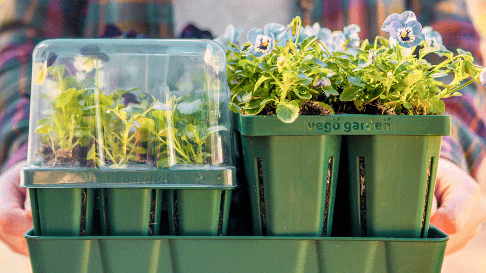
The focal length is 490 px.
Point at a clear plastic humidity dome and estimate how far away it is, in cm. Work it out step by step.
Pixel: (130, 114)
Endpoints: (31, 112), (228, 114)
Apparent size = √((228 − 31)² + (114 − 112)²) = 197 px
Real size ≈ 16.7 cm
Distance = focal length × real size / apparent size = 490 × 16.7 / 197 = 41.5 cm
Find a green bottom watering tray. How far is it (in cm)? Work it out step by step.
Pixel: (237, 261)
Endpoints: (31, 261), (443, 258)
Apparent size = √((443 − 31)² + (261 − 258)²) = 412 px
Real size ≈ 34.6 cm
Distance = focal length × real size / apparent size = 490 × 34.6 / 412 = 41.2 cm
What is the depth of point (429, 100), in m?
0.412
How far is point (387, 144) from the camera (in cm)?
40.2
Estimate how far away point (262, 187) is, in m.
0.421
